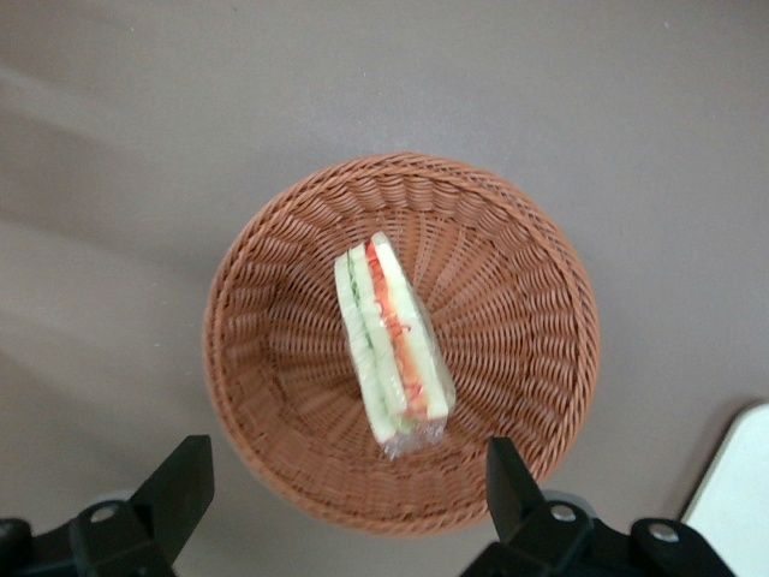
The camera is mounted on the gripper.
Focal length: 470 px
> If the image centre were the origin and the x-axis pointed left, would the basket seen at (517, 253)'s x value be negative or positive?
negative
> Would the tray seen at (741, 505) be cut away before the middle if you cropped the photo bit by bit from its right side?
yes
